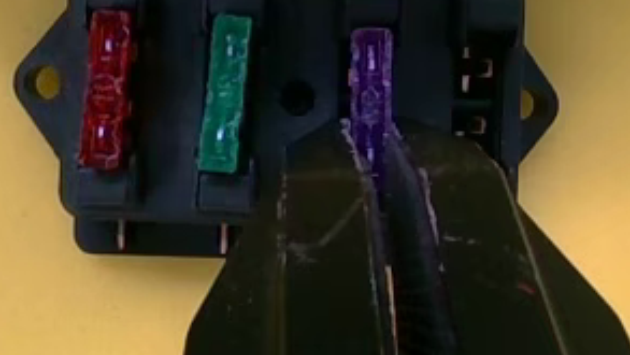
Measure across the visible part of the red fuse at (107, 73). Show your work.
Actual size ~ 2.3 cm
Endpoints: (101, 171), (112, 12)
Size in pixels = sqrt((112 - 101)**2 + (171 - 12)**2) = 159 px
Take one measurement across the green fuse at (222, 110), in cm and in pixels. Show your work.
Actual size ~ 2.2 cm
Endpoints: (216, 170), (234, 16)
Size in pixels = sqrt((234 - 216)**2 + (170 - 16)**2) = 155 px
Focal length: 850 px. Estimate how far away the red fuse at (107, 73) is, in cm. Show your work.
Depth = focal length * actual size / size in pixels = 850 * 2.3 / 159 = 12.3 cm
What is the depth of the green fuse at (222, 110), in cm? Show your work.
Depth = focal length * actual size / size in pixels = 850 * 2.2 / 155 = 12.1 cm
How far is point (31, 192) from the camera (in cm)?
13.6
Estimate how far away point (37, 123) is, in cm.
12.9
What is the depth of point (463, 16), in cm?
12.1
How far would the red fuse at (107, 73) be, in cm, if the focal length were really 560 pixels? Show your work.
Depth = focal length * actual size / size in pixels = 560 * 2.3 / 159 = 8.1 cm
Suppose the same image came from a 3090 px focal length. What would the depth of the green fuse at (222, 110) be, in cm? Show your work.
Depth = focal length * actual size / size in pixels = 3090 * 2.2 / 155 = 43.9 cm
